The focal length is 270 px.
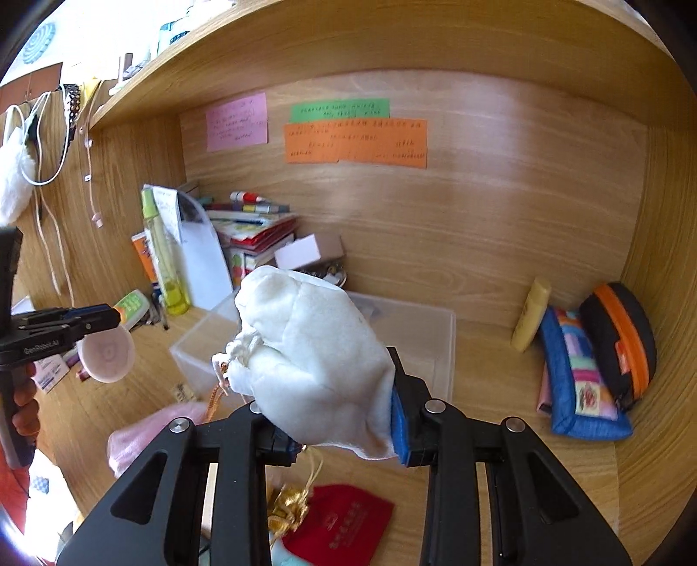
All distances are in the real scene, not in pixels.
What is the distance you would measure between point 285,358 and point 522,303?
1.202ft

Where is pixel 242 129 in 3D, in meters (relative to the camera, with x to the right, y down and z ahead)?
(-0.166, -0.263, 0.365)

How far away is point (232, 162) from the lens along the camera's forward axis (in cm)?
40.5

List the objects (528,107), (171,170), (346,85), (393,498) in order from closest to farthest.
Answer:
(393,498) → (528,107) → (346,85) → (171,170)

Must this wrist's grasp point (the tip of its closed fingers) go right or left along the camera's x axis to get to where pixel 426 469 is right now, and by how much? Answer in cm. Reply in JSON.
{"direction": "right", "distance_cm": 7.3}

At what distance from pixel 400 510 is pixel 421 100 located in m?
0.421

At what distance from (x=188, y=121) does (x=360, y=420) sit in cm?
57.5

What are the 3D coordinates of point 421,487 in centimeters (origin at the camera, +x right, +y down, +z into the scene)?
(6.6, 17.0, 17.9)

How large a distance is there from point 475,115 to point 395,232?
193 mm

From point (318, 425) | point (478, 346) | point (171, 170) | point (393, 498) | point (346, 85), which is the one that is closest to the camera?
point (318, 425)

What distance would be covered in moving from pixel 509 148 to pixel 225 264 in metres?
0.388

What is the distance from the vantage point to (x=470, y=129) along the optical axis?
25.2cm

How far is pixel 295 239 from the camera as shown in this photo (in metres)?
0.431

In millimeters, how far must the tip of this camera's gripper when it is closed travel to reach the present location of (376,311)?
180

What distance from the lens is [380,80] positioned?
0.257 m

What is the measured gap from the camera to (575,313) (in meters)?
0.263

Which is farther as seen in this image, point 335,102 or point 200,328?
point 335,102

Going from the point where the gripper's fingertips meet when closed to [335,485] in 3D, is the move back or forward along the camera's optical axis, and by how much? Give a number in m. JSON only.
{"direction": "forward", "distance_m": 0.044}

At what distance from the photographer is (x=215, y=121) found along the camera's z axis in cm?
37.2

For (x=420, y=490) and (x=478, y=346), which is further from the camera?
(x=478, y=346)

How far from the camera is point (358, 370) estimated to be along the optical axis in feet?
0.262

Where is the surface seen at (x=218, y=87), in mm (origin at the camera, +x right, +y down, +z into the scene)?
(-177, -284, 268)

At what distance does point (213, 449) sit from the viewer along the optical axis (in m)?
0.062

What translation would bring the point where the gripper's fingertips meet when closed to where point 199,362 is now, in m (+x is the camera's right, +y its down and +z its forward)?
(-0.133, 0.029, 0.085)

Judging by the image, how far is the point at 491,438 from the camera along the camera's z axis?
0.064 m

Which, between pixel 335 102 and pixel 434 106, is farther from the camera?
pixel 335 102

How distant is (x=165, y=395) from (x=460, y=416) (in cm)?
33.0
